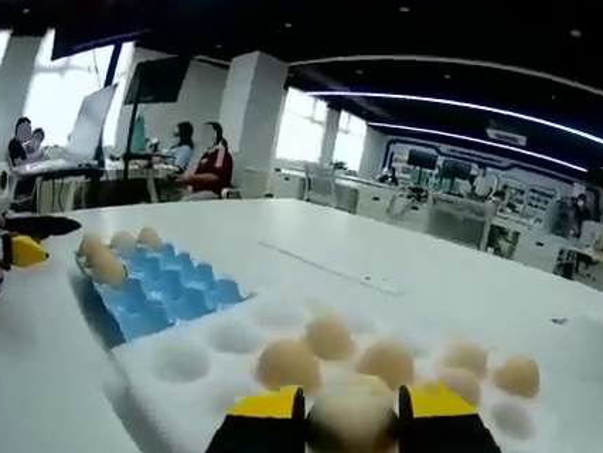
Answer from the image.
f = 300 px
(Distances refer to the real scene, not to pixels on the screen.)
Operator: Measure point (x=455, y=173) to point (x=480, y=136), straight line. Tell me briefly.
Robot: 1.10 m or so.
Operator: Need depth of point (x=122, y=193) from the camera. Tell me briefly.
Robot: Depth: 2.00 m.
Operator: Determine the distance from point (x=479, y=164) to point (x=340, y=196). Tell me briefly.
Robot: 3.98 m
